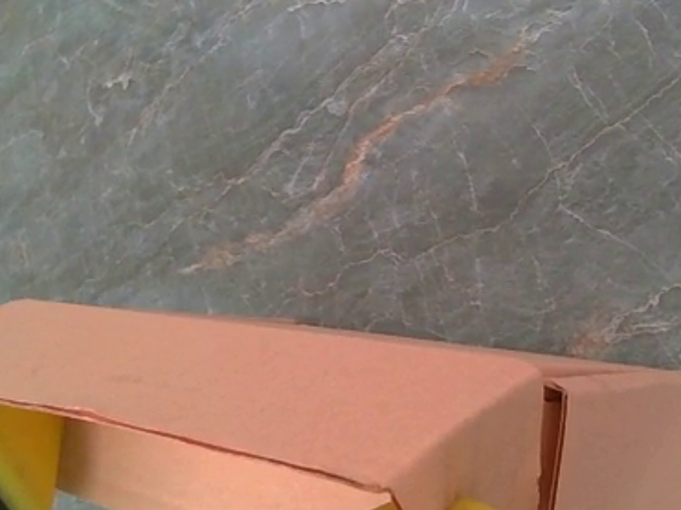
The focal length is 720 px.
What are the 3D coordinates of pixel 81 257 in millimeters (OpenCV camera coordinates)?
(-126, 2, 375)

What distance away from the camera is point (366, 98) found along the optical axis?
273mm

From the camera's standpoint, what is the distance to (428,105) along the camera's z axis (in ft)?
0.834

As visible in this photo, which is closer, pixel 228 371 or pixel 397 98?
pixel 228 371

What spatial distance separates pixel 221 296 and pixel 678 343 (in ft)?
0.607

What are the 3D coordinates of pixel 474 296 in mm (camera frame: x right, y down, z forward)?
(44, 13, 230)

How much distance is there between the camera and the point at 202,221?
1.055ft

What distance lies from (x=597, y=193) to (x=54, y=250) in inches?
11.39

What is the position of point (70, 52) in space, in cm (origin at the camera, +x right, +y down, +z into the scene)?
(-14.5, -11.0, 41.6)

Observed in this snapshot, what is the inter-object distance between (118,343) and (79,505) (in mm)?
237

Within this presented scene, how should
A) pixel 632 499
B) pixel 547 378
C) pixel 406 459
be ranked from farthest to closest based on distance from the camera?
pixel 632 499, pixel 547 378, pixel 406 459

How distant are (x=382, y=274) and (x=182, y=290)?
107 millimetres

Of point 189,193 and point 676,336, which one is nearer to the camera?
point 676,336

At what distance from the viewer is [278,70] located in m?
0.307

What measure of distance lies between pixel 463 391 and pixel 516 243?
0.134m

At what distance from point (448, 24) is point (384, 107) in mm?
38

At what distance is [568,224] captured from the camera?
0.697 ft

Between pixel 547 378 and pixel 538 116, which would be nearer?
pixel 547 378

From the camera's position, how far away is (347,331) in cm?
26.5

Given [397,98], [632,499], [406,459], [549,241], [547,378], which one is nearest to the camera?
[406,459]

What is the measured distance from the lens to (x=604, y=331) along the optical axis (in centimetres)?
20.0

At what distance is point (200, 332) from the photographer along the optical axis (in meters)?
0.137

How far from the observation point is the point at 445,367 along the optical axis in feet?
0.346
